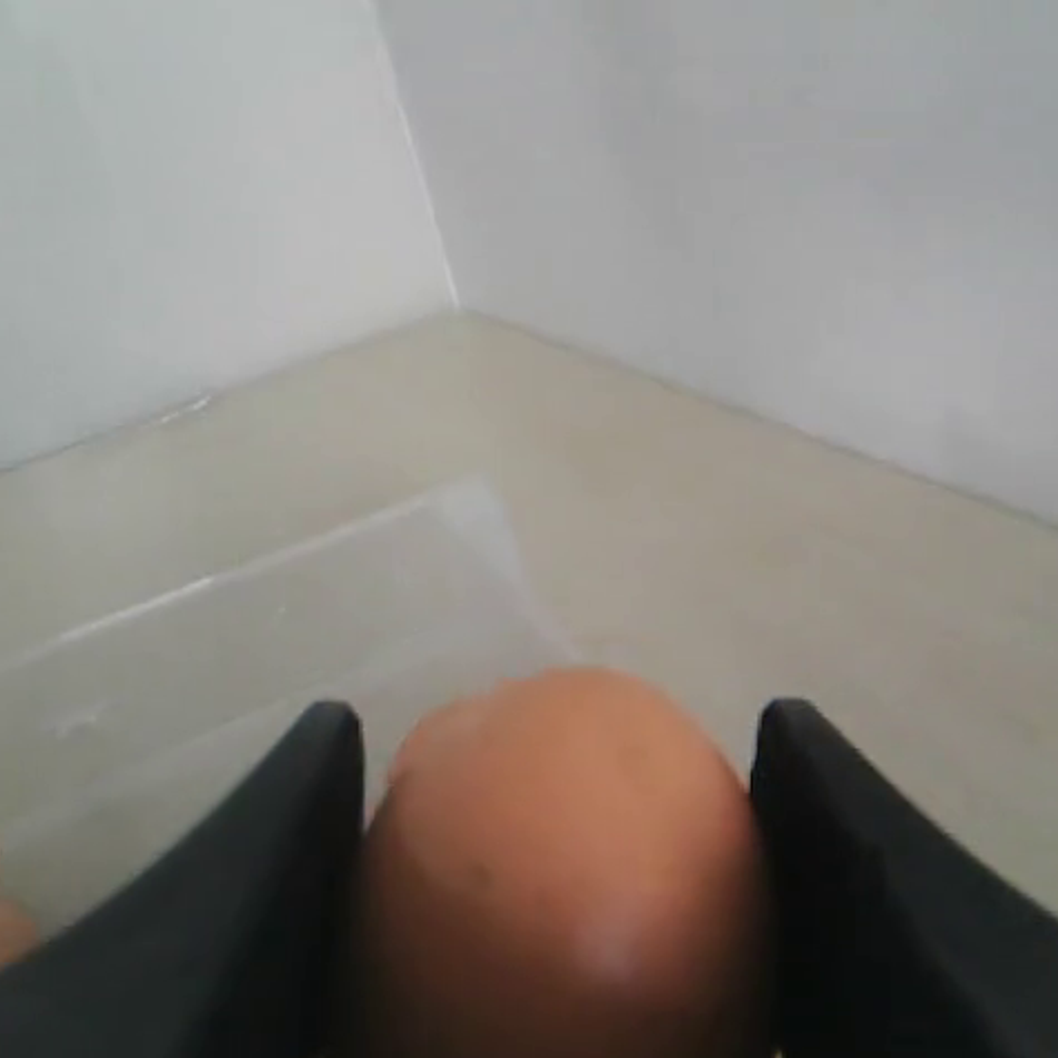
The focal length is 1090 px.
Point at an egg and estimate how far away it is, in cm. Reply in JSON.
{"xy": [562, 896], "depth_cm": 8.6}
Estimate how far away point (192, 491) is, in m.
0.697
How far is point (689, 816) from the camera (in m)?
0.094
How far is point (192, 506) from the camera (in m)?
0.673
